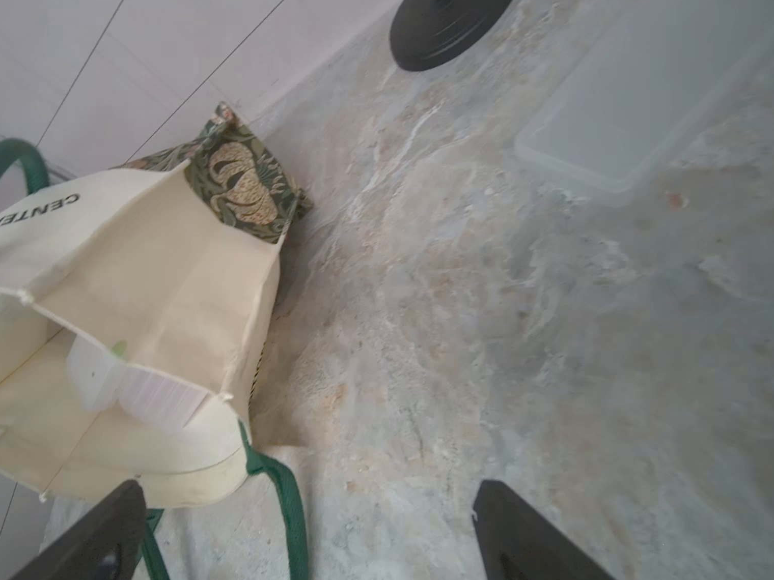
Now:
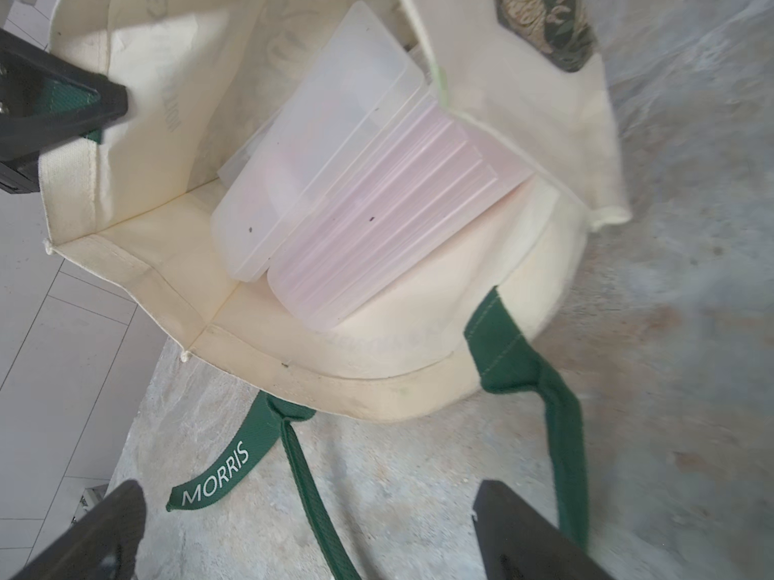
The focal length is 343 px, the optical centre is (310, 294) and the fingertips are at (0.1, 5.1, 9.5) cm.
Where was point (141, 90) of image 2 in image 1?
out of view
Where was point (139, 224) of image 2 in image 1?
out of view
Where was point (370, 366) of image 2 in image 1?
[208, 456]
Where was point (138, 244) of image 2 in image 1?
out of view
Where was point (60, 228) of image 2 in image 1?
out of view
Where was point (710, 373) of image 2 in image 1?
[358, 425]
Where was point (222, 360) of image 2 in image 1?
[77, 490]
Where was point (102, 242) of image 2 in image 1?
out of view
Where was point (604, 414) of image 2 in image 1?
[319, 464]
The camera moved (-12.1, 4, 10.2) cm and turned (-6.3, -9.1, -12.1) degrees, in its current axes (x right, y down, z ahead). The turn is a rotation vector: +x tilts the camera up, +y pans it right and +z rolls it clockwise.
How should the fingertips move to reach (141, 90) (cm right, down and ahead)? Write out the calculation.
Same point in image 1: out of view, so can't triangulate
Estimated depth ≈ 22.1 cm
Right of the camera ≈ -10.9 cm
Down from the camera ≈ -12.3 cm
From the fingertips = (right, down, depth) − fingertips = (-10.9, -12.3, 22.1) − (0.1, 5.1, 9.5) = (-11.0, -17.4, 12.6) cm
Would the fingertips close on that exact spot? no
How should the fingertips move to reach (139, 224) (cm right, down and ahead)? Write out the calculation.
Same point in image 1: out of view, so can't triangulate
Estimated depth ≈ 27.4 cm
Right of the camera ≈ -13.7 cm
Down from the camera ≈ -5.3 cm
From the fingertips = (right, down, depth) − fingertips = (-13.7, -5.3, 27.4) − (0.1, 5.1, 9.5) = (-13.8, -10.4, 17.9) cm
Would the fingertips close on that exact spot? no
